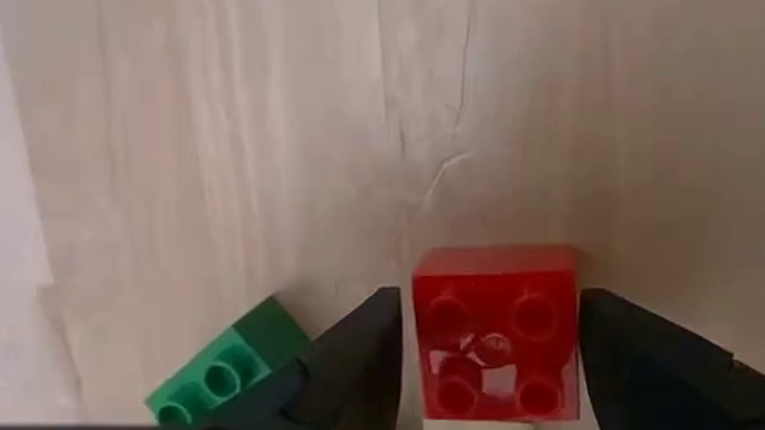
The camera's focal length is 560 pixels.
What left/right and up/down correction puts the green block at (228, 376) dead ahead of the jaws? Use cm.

About 5.6 cm left and 1.7 cm down.

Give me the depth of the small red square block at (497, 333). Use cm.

Depth: 10.4 cm.

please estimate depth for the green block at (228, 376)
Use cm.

Depth: 12.2 cm.

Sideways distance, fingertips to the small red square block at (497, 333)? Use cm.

Looks like 0.1 cm right.

